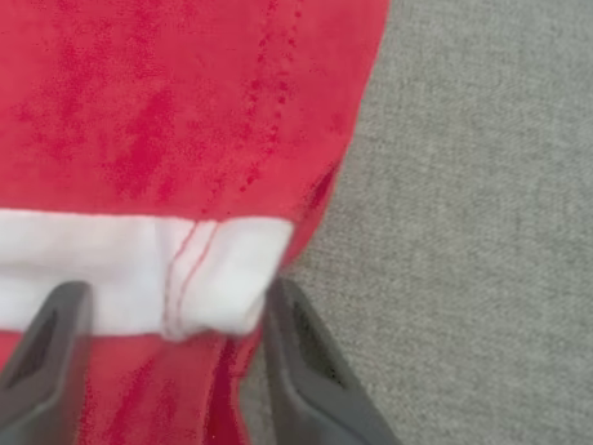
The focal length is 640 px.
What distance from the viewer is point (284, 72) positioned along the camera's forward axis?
11.0 centimetres

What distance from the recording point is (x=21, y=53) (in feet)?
0.34

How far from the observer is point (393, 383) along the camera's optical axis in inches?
4.68

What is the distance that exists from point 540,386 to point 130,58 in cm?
9.5

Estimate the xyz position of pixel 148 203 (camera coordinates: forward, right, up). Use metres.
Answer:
(0.106, -0.025, 0.003)

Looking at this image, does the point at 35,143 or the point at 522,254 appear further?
the point at 522,254

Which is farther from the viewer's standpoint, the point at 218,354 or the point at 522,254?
the point at 522,254

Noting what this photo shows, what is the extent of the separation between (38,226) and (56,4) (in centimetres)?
3.7

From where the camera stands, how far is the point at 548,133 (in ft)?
0.52

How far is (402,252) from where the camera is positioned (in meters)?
0.13

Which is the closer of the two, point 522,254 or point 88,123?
point 88,123

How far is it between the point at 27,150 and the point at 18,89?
0.01 m

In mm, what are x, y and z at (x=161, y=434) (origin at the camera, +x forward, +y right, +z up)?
(101, -22, -35)

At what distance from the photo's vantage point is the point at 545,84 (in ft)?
0.55

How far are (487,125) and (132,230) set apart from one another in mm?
92

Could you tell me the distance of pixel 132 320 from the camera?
0.10 metres

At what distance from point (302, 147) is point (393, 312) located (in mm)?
39

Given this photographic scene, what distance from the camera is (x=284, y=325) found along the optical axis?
94mm

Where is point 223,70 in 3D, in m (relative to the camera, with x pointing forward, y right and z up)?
(0.108, -0.012, 0.025)

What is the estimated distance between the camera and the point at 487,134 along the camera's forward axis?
15.6 centimetres
